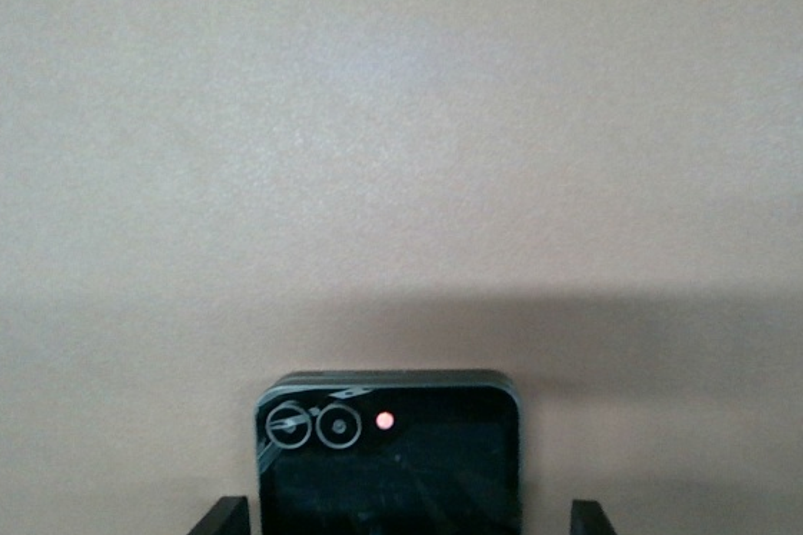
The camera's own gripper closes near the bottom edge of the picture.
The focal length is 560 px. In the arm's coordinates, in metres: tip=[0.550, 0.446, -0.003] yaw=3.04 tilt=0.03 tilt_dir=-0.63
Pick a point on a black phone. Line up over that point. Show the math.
Black phone: at (387, 518)
Going straight down, the gripper lands at: (415, 514)
Error right in the picture ≈ -0.006 m
Error up in the picture ≈ 0.006 m
Picture right, in the arm's axes = (cos(yaw), sin(yaw)) = (cos(3.04), sin(3.04)) = (-0.995, 0.101)
Picture up, in the arm's axes = (-sin(yaw), cos(yaw)) = (-0.101, -0.995)
Move = error right × picture right + error up × picture up = -0.006 × (-0.995, 0.101) + 0.006 × (-0.101, -0.995) = (0.005, -0.007) m
Goal = tip + move = (0.550, 0.446) + (0.005, -0.007) = (0.555, 0.439) m
Length of the move = √(0.005² + (-0.007)²) = 0.009 m
Lined up to begin with (within 0.02 m)? 0.009 < 0.02, so yes
